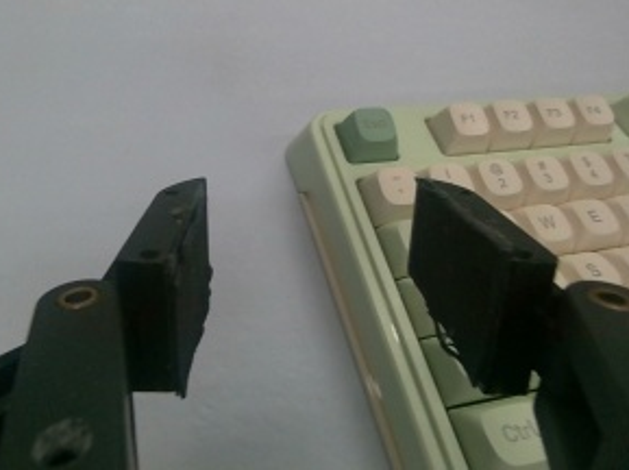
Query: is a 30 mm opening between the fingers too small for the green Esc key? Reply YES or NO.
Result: NO
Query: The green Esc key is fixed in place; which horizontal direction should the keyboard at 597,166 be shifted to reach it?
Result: left
